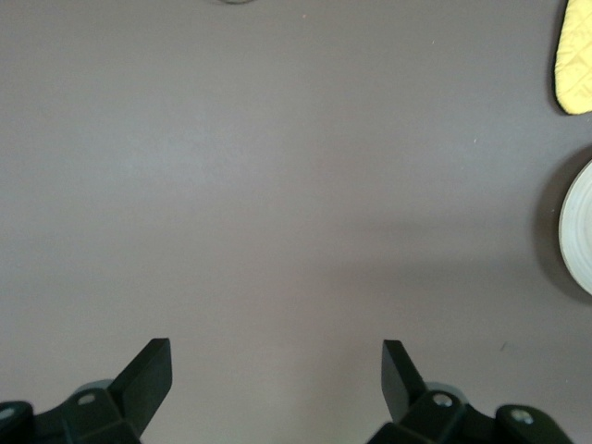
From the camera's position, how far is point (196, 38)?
60.1 cm

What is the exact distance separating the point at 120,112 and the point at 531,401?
0.913 meters

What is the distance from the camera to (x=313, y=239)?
0.636 m

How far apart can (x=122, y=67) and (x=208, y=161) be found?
0.215 meters

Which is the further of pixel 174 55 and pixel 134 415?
pixel 174 55

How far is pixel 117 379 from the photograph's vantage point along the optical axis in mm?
117

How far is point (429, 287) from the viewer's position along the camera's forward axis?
645mm

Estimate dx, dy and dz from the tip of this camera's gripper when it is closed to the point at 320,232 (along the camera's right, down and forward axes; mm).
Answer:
(48, -50, 470)

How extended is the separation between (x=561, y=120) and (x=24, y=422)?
0.771m

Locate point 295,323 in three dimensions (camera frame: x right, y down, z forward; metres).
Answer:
(-0.006, 0.177, 0.653)

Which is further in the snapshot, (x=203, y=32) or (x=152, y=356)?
(x=203, y=32)

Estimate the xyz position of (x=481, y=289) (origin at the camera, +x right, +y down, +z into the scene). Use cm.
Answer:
(33.0, 11.4, 64.4)

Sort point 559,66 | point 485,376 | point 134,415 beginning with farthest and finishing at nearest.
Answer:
1. point 485,376
2. point 559,66
3. point 134,415

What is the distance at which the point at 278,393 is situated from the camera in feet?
2.194

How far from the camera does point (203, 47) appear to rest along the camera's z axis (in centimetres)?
60.3

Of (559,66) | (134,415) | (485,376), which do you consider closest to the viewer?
(134,415)

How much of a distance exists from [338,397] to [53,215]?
616 mm

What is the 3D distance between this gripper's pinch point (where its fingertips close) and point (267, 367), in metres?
0.540

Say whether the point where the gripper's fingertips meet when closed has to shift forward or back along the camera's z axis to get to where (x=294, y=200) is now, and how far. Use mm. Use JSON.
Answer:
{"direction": "forward", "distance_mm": 464}

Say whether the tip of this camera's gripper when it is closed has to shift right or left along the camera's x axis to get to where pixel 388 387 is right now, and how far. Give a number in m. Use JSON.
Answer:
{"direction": "right", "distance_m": 0.046}

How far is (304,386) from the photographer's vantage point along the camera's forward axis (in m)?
0.667

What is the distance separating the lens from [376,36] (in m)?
0.598

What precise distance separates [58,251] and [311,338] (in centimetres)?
48.4

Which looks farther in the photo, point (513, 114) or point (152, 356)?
point (513, 114)

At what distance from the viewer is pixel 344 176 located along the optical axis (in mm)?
623

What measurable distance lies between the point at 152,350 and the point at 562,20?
2.539ft

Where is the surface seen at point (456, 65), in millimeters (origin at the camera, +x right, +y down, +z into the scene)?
(267, -272, 602)
